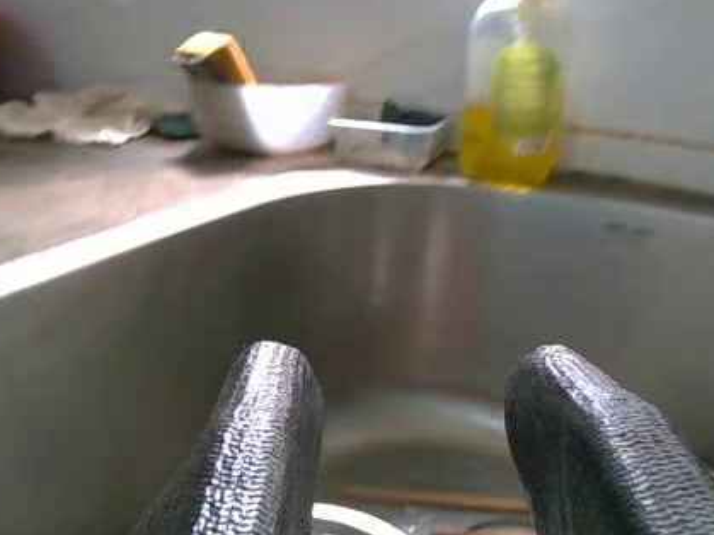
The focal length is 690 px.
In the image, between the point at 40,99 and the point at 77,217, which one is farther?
the point at 40,99

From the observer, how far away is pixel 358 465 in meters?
0.501

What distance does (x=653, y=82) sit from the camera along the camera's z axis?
1.637 ft

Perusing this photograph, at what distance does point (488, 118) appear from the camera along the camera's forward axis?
0.494 m

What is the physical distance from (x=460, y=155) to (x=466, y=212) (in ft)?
0.152

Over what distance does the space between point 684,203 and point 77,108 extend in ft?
1.891

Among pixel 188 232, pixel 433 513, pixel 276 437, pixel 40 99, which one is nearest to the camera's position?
pixel 276 437

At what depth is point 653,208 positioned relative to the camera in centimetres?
47.0

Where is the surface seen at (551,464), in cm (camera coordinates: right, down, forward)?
(2.4, 2.5, 8.5)

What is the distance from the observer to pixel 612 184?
516mm

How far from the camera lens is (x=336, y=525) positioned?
1.296 ft

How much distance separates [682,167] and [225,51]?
0.344 metres

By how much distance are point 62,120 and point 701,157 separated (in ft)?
1.817

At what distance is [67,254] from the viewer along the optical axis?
346 millimetres

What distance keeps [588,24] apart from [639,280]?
0.616 ft

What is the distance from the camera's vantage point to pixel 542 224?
0.500 meters

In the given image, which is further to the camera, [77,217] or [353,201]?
[353,201]

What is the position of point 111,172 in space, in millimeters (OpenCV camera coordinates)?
(-179, -68, 512)

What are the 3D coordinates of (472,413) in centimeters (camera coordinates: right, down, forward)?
(9.1, 11.5, 54.0)

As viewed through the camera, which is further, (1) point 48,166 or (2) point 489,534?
(1) point 48,166

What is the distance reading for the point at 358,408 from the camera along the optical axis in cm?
52.8

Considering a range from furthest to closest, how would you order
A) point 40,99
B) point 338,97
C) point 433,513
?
point 40,99, point 338,97, point 433,513

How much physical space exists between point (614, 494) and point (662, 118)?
493mm
